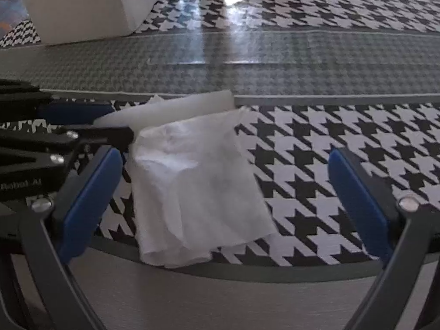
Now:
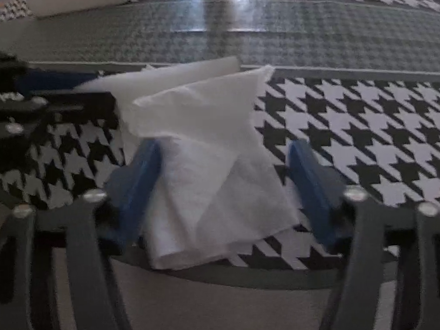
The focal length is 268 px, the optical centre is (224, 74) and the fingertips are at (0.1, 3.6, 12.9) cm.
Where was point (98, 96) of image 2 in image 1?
[119, 130]
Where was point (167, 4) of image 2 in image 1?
[169, 36]
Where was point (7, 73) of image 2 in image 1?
[33, 103]
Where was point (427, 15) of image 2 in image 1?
[411, 38]
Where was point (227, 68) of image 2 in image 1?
[223, 100]
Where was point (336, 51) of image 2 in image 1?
[322, 79]
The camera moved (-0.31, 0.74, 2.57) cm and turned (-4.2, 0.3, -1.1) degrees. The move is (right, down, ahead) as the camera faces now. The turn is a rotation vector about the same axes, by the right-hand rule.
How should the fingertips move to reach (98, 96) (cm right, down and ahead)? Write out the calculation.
Match in image 1: (119, 130)
Lens distortion: too large to triangulate
Depth: about 14.0 cm
Right of the camera: about -7.2 cm
Down from the camera: about 1.2 cm
From the fingertips = (right, down, depth) - fingertips = (-7.2, 1.2, 14.0) - (0.1, 3.6, 12.9) = (-7.3, -2.4, 1.1) cm
If I closed now, would that point be between the fingertips? no
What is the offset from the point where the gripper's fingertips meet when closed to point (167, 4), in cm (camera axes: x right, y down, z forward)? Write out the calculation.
Match in image 1: (169, 36)
Lens distortion: too large to triangulate
Depth: about 26.7 cm
Right of the camera: about -5.9 cm
Down from the camera: about -7.3 cm
From the fingertips = (right, down, depth) - fingertips = (-5.9, -7.3, 26.7) - (0.1, 3.6, 12.9) = (-6.0, -10.9, 13.8) cm
If I closed now, would that point be between the fingertips? no
